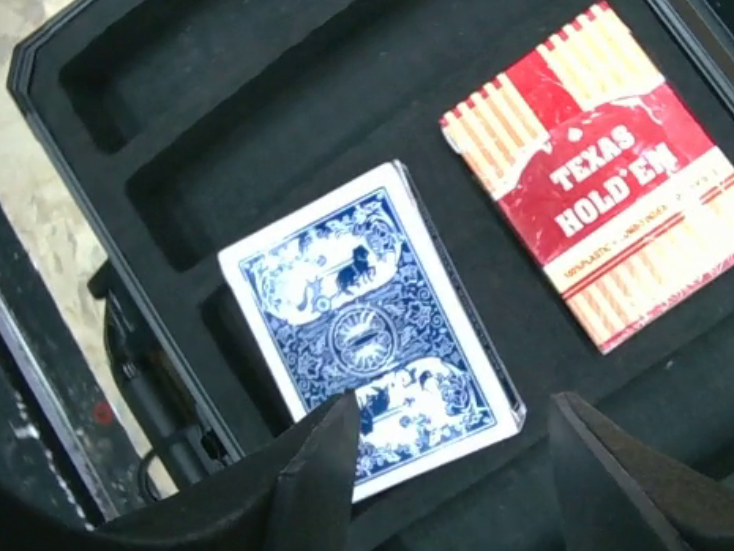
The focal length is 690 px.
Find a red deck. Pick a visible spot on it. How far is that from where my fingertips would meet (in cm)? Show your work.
Where the fingertips would meet: at (454, 402), depth: about 14.6 cm
Red deck: at (608, 169), depth: about 21.3 cm
Ahead = object depth - fingertip depth = 21.3 - 14.6 = 6.7 cm
Right of the fingertips: about 4.7 cm
Down from the fingertips: about -5.6 cm
Straight-line distance = sqrt(ahead^2 + right^2 + down^2) = sqrt(6.7^2 + 4.7^2 + (-5.6)^2) = 9.9 cm
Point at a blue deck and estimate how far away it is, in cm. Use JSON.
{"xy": [368, 319], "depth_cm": 21.3}
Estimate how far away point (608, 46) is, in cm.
21.4
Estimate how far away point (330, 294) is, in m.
0.215
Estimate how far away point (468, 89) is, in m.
0.228
